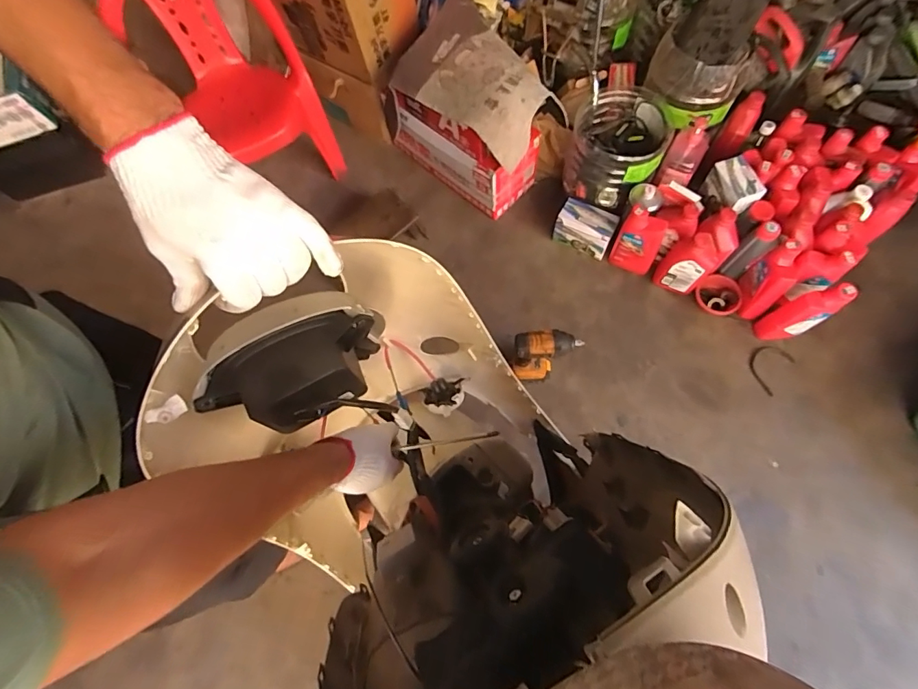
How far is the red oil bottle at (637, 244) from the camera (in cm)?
124.6
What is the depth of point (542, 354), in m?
1.087
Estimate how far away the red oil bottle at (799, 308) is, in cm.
115.7
